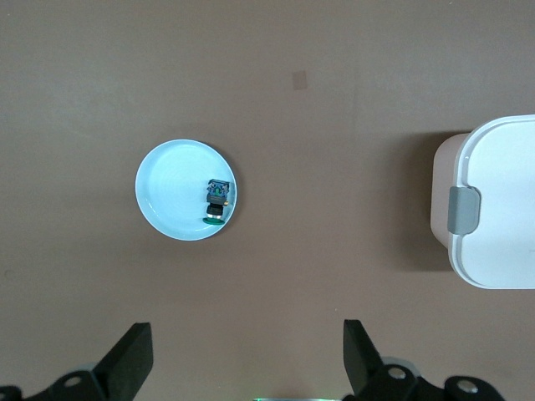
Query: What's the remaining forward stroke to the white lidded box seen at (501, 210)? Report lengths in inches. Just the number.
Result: 11.1
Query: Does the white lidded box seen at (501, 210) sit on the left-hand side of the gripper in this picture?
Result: no
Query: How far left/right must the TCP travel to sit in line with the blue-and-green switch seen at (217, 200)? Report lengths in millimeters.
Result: left 82
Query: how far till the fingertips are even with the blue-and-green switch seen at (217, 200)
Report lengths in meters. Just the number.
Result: 0.411
